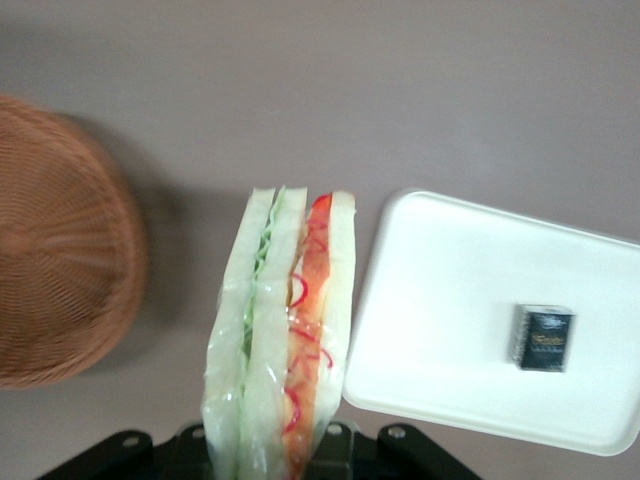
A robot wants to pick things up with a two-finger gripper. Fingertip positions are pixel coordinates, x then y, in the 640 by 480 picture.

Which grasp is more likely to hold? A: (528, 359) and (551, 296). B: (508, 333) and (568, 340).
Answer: B

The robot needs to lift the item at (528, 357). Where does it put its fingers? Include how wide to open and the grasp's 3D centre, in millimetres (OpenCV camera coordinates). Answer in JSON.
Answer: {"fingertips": [[514, 315], [576, 319]], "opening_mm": 74, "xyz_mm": [259, 84, 448]}

